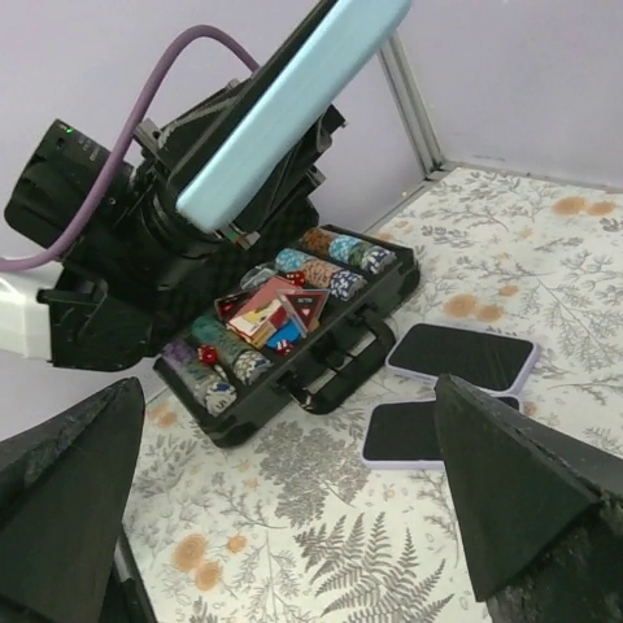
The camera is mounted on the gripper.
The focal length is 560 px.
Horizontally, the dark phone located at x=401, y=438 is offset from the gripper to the right.
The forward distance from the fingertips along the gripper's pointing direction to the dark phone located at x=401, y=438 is 17.7 cm.
